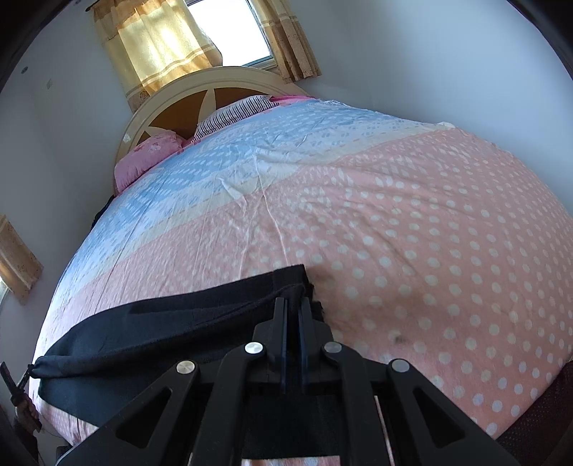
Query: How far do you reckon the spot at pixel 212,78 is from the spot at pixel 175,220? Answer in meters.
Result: 1.523 m
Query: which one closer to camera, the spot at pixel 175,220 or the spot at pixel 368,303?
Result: The spot at pixel 368,303
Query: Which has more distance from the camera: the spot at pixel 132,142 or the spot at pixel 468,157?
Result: The spot at pixel 132,142
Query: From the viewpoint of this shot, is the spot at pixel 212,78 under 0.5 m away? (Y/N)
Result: N
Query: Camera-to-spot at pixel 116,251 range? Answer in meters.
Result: 0.473 m
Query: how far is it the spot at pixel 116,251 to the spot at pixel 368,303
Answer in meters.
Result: 0.625 m
